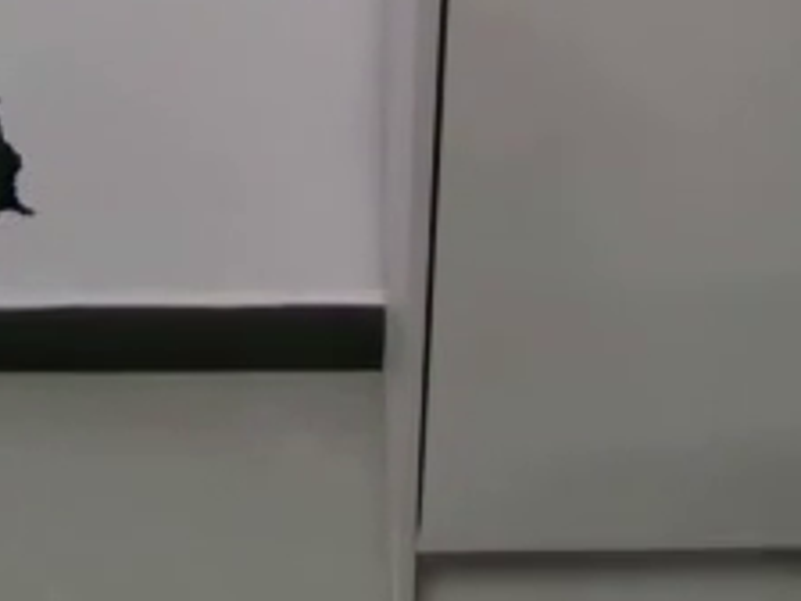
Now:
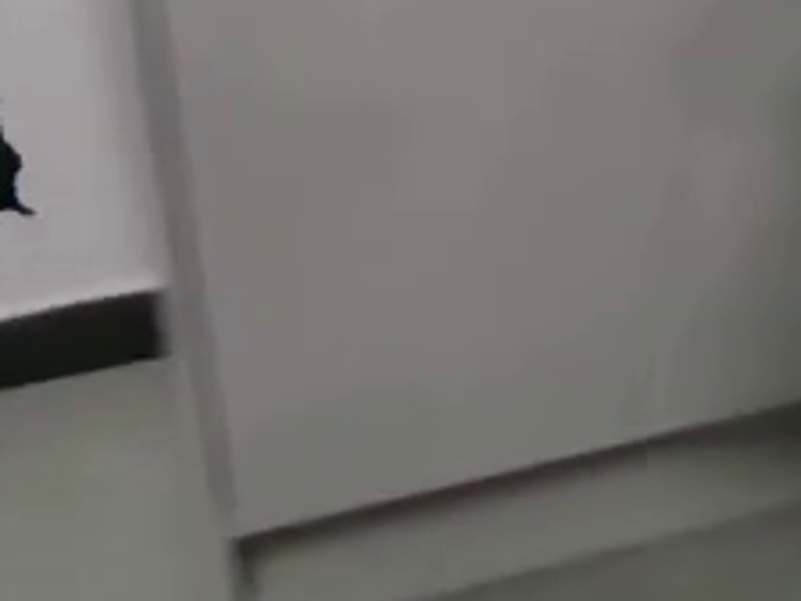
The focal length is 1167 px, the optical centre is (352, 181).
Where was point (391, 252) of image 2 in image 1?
[633, 301]
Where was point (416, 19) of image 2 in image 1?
[704, 82]
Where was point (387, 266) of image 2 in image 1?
[626, 314]
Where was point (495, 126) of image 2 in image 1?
[757, 198]
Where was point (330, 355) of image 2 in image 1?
[554, 390]
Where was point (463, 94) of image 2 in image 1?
[733, 161]
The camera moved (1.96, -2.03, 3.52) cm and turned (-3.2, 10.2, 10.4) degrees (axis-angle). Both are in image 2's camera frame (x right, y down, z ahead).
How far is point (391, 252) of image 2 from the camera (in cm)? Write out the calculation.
Match in image 1: (633, 301)
Lens distortion: small
Without the rotation = (633, 301) rotated by (3.2, -10.2, -10.4) degrees = (431, 201)
Parallax in y = 201 - 252 = -51 px
Pixels from centre = 201 - 181 = 20 px
Depth = (focal length · move down - pixels from centre · move ahead) / parallax = (1167 · (-2.03) - 20 · 3.52) / (-51) = (-2369.01 - 70.4) / (-51) = -2439.41 / (-51) = 47.8 cm
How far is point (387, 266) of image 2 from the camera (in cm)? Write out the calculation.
Match in image 1: (626, 314)
Lens distortion: small
Without the rotation = (626, 314) rotated by (3.2, -10.2, -10.4) degrees = (427, 214)
Parallax in y = 214 - 266 = -52 px
Pixels from centre = 214 - 181 = 33 px
Depth = (focal length · move down - pixels from centre · move ahead) / parallax = (1167 · (-2.03) - 33 · 3.52) / (-52) = (-2369.01 - 116.16) / (-52) = -2485.17 / (-52) = 47.8 cm
